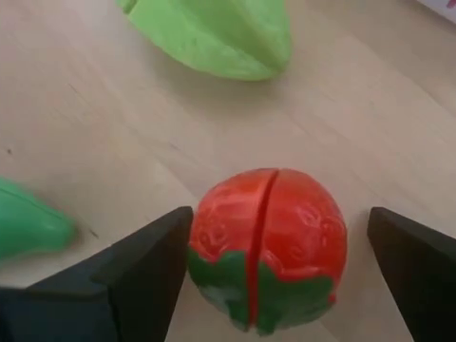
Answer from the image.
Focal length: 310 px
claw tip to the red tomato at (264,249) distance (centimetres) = 4.2
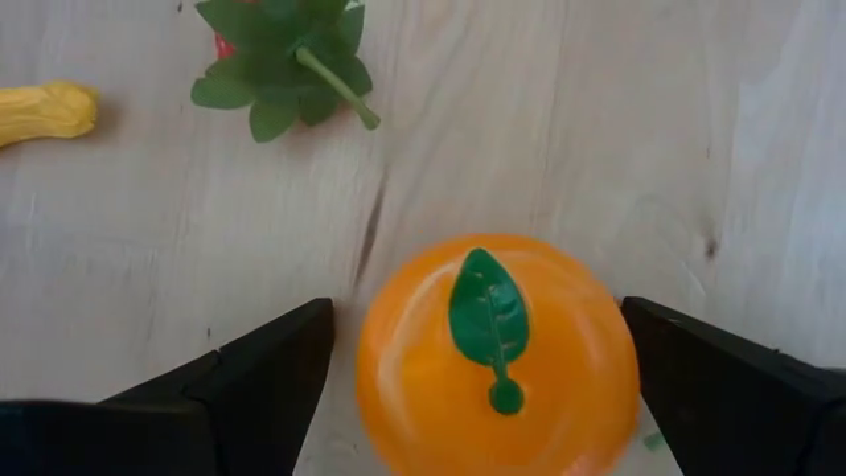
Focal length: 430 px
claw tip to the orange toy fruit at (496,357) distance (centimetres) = 3.1
